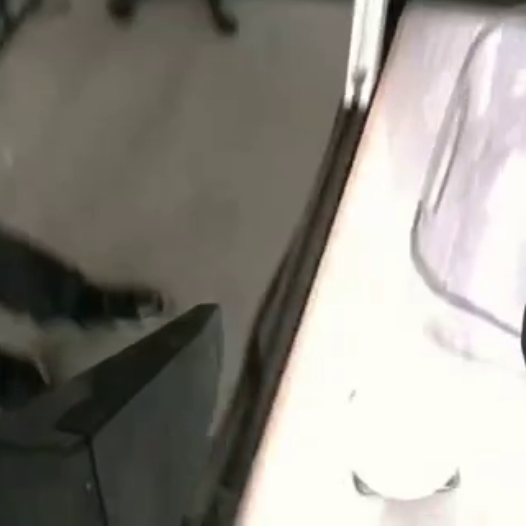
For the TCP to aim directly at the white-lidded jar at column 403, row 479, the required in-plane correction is 3.1 cm right and 16.8 cm down.
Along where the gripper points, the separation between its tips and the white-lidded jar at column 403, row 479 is 12.6 cm.
